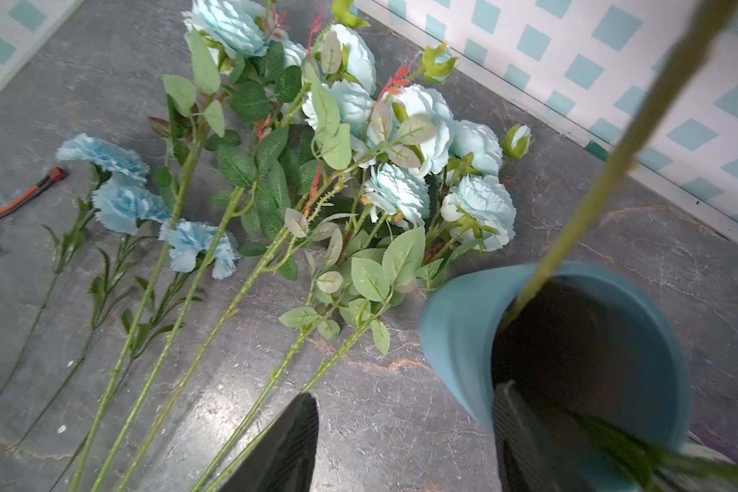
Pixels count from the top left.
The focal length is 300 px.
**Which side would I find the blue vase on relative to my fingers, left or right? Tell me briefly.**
Confirmed: right.

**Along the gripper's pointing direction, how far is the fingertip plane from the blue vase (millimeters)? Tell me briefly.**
About 18 millimetres.

